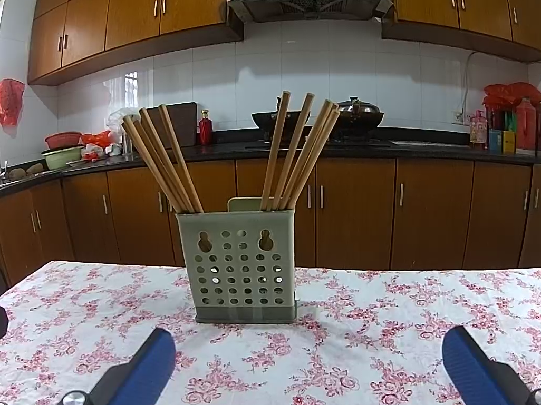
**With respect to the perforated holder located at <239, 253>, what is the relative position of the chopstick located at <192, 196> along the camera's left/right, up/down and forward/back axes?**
0.05 m left, 0.06 m up, 0.03 m back

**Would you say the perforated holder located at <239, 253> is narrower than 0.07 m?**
no

